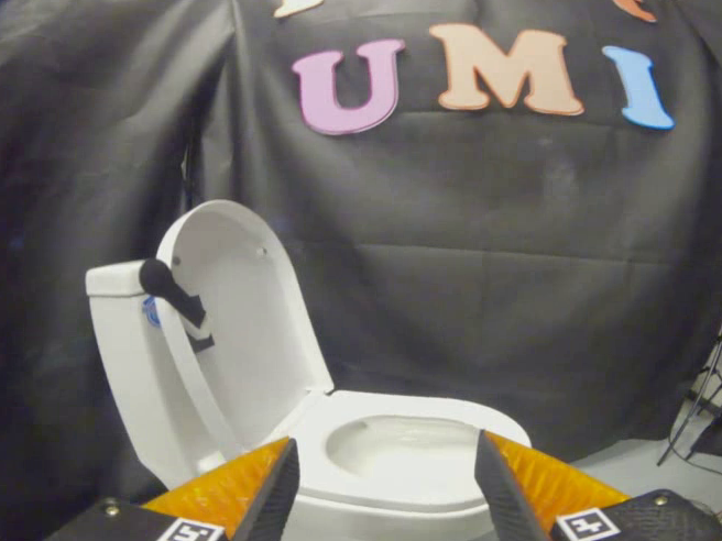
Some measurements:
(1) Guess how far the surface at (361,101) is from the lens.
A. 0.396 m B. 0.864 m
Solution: B
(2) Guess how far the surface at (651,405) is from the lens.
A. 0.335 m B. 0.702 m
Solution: B
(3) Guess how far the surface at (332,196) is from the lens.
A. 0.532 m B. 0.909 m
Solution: B
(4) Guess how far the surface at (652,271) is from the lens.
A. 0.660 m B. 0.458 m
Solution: A
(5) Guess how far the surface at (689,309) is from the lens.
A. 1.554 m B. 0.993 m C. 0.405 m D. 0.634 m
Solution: D
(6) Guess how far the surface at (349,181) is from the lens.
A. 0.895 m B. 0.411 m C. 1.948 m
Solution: A
